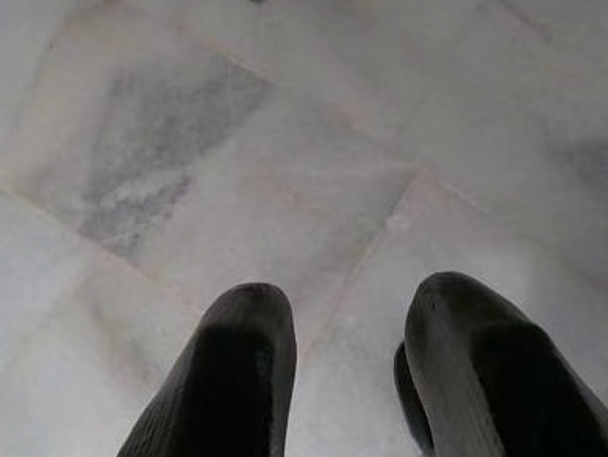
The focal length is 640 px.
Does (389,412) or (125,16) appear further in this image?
(125,16)

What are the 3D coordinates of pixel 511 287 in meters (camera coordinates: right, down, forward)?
(0.212, 0.060, 0.641)

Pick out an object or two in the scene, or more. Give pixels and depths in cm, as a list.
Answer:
- marble floor (114, 133): 72.3 cm

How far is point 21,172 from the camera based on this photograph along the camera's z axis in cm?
73.4

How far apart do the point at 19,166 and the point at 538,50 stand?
592 millimetres

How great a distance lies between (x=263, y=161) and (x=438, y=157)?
0.616 ft

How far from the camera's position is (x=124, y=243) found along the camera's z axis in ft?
2.317

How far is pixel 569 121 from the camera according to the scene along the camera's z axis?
65.7 cm

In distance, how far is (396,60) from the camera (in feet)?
2.265

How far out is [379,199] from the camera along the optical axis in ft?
2.205

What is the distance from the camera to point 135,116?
0.722m

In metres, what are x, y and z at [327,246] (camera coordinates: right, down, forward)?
(0.025, 0.020, 0.673)

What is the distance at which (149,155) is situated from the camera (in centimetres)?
71.4

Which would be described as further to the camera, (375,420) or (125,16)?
(125,16)

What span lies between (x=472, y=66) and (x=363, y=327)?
0.987 feet

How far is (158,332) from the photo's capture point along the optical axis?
68.8 centimetres

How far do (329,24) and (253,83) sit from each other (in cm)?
10.5
